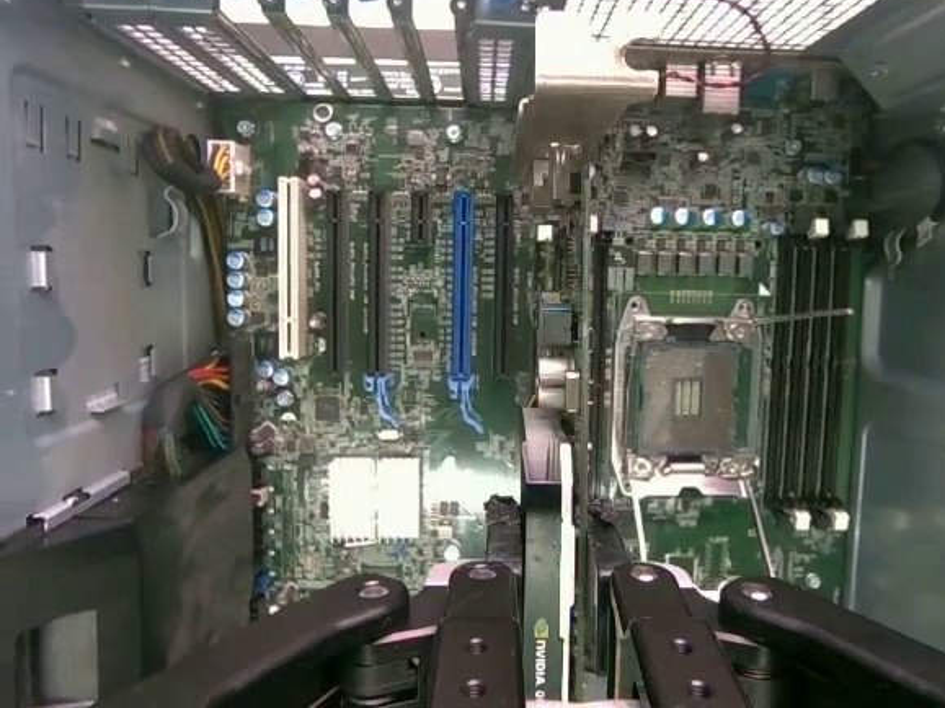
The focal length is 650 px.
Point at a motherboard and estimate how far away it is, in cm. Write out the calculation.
Pixel: (418, 299)
Edges: (253, 347), (857, 335)
Span in pixels = sqrt((857 - 253)**2 + (347 - 335)**2) = 604 px
Physical span ~ 30.7 cm
Distance from the camera = focal length * physical span / span in pixels = 650 * 30.7 / 604 = 33.0 cm
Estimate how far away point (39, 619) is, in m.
0.184
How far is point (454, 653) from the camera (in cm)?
8.2
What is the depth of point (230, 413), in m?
0.298
